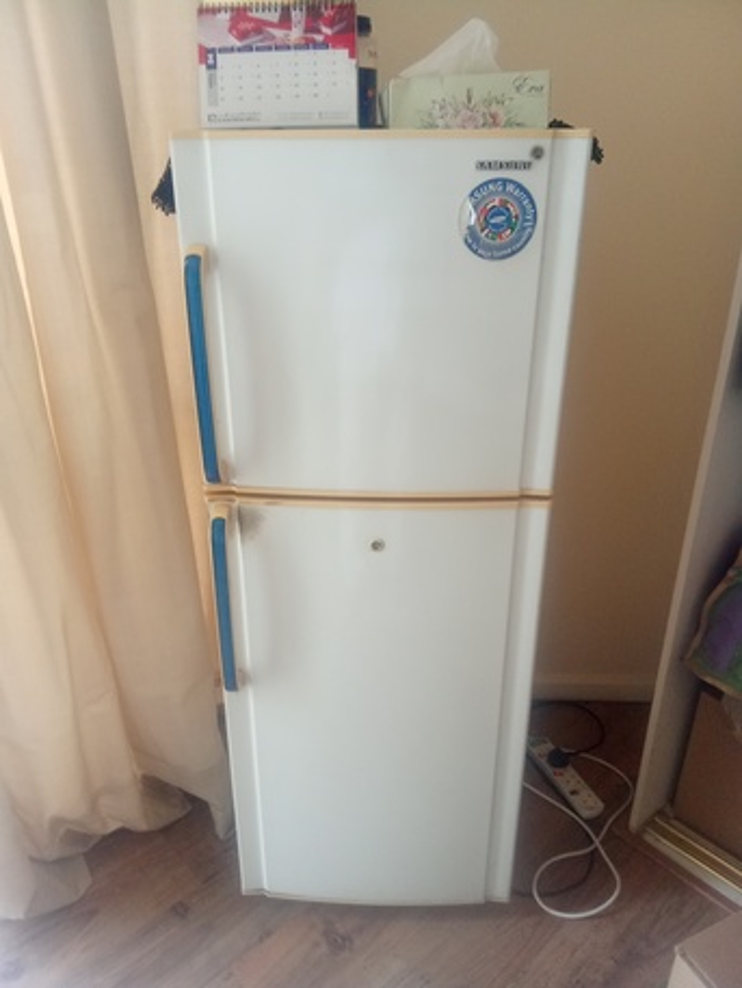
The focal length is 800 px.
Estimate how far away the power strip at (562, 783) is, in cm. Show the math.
Opposite edges: (534, 736), (596, 818)
Actual span ≈ 27.2 cm
Span in pixels = sqrt((596 - 534)^2 + (818 - 736)^2) = 103 px
Distance = focal length * actual span / span in pixels = 800 * 27.2 / 103 = 211.3 cm
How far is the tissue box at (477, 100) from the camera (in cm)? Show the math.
Opposite edges: (387, 102), (549, 99)
Actual span ≈ 24.0 cm
Span in pixels = sqrt((549 - 387)^2 + (102 - 99)^2) = 162 px
Distance = focal length * actual span / span in pixels = 800 * 24.0 / 162 = 118.5 cm
